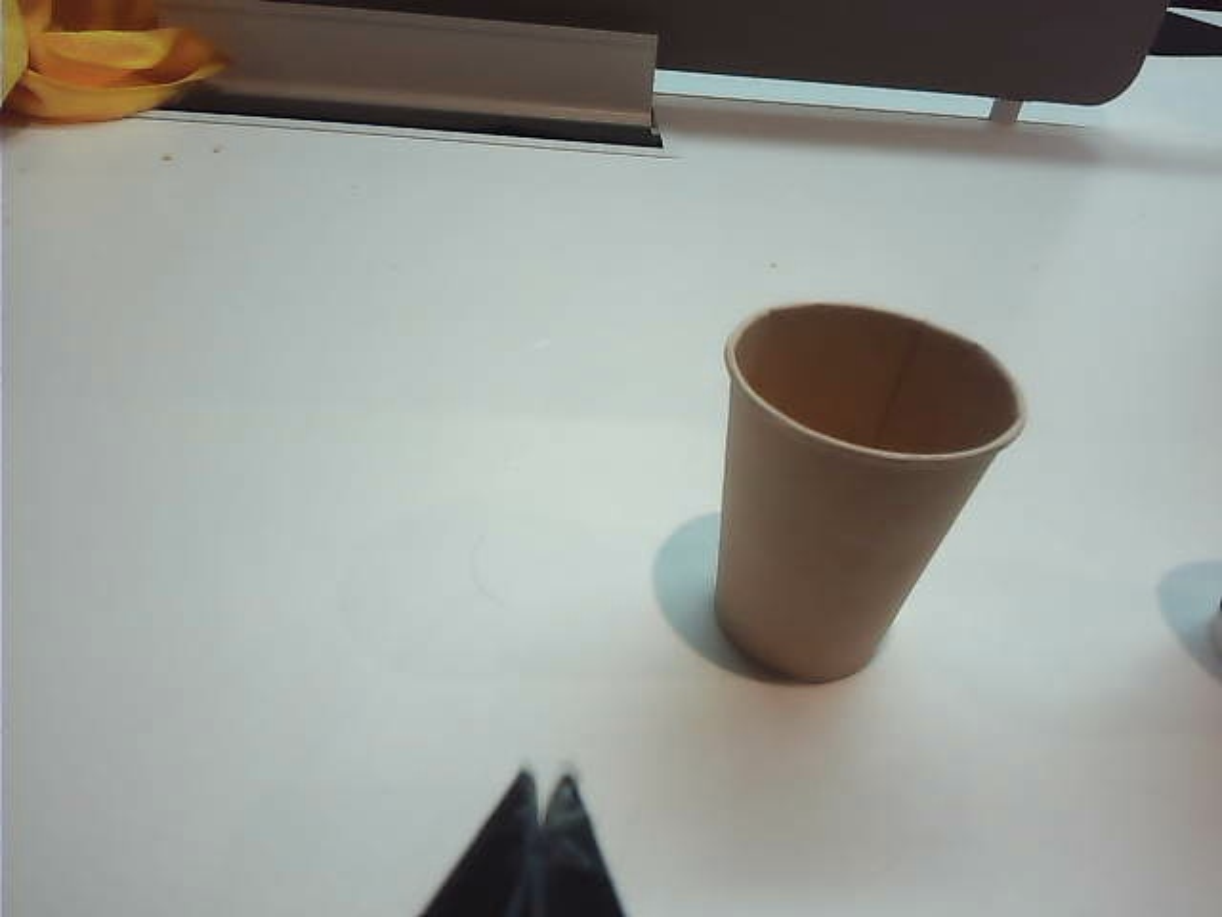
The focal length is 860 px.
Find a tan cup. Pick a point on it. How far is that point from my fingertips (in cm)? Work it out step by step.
Where the fingertips would meet: pixel (542, 808), depth ≈ 9.5 cm
Tan cup: pixel (871, 415), depth ≈ 26.1 cm
Ahead = object depth - fingertip depth = 26.1 - 9.5 = 16.6 cm
Right of the fingertips ≈ 8.3 cm
Down from the fingertips ≈ -5.2 cm
Total distance = sqrt(ahead^2 + right^2 + down^2) = sqrt(16.6^2 + 8.3^2 + (-5.2)^2) = 19.3 cm
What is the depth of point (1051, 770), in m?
0.246
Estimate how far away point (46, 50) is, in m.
0.556
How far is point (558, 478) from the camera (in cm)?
32.8
